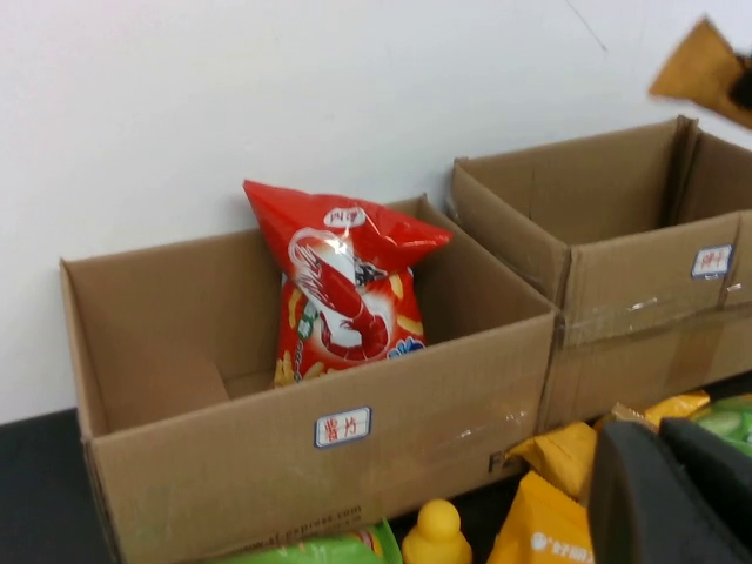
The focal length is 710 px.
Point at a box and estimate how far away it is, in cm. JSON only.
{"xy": [207, 461], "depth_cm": 39.5}
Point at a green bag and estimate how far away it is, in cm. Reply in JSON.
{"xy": [371, 545], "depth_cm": 46.7}
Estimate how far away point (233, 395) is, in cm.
62.7
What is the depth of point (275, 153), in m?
0.59
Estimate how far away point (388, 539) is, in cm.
48.0
